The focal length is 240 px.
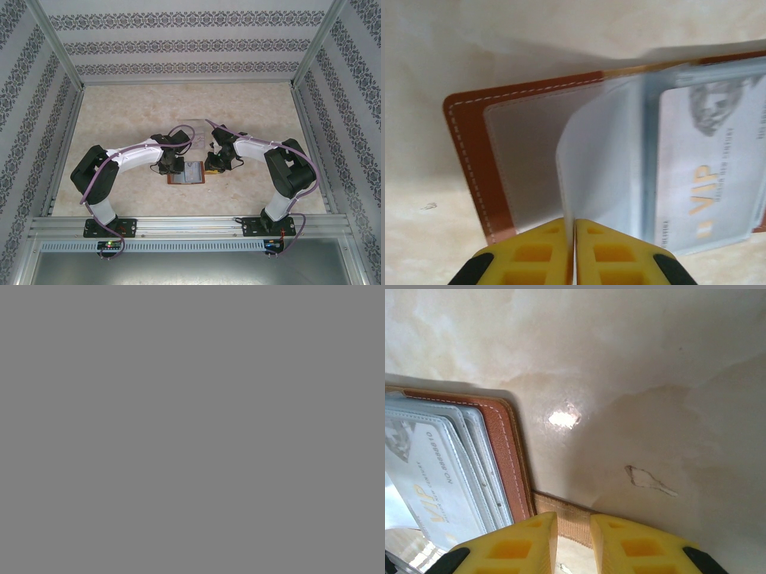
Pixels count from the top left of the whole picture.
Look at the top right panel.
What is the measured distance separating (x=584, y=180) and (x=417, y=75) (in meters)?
0.079

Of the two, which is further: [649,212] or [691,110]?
[649,212]

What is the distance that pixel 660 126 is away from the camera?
9.3 cm

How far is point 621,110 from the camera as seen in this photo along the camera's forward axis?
9.8cm

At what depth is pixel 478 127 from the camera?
0.089 m

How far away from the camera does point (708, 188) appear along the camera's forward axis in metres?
0.109

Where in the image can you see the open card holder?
(468, 148)

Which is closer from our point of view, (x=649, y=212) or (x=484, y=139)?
(x=484, y=139)

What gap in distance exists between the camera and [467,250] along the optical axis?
0.124m

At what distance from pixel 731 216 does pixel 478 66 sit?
140 millimetres

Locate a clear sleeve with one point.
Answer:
(593,166)

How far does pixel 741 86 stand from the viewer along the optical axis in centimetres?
9.1

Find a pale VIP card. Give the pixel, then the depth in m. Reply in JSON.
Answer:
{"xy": [707, 177], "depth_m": 0.106}

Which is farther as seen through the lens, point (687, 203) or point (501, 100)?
point (687, 203)

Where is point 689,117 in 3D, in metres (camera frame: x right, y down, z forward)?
(0.047, -0.011, 0.093)

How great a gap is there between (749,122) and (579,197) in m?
0.079

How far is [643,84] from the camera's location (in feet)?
0.312

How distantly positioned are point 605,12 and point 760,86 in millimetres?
68

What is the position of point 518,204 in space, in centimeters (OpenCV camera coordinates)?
(-2.3, 2.7, 10.3)

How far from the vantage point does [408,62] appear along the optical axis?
86 mm
